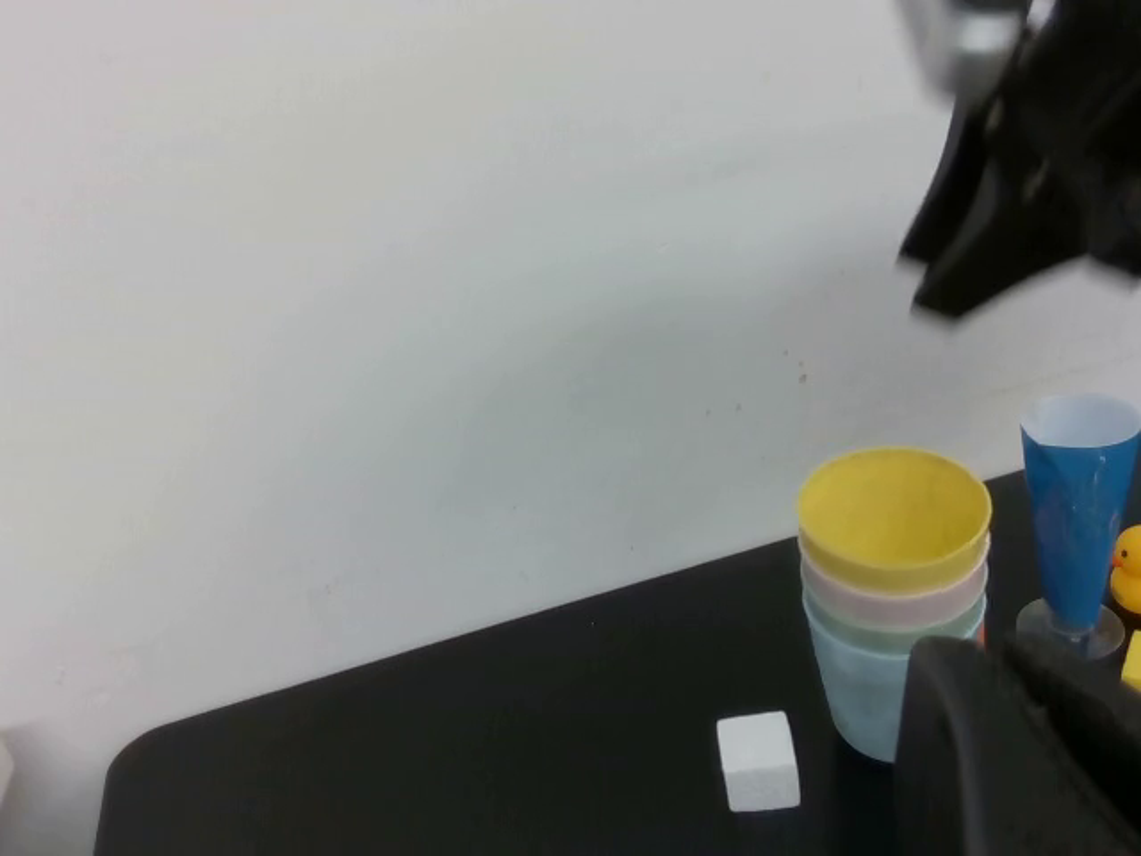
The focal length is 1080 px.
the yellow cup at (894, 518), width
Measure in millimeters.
77 millimeters
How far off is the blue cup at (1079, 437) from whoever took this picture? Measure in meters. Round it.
0.53 meters
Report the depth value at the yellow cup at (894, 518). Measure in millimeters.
501 millimeters
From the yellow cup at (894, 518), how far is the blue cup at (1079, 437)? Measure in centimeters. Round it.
11 centimeters
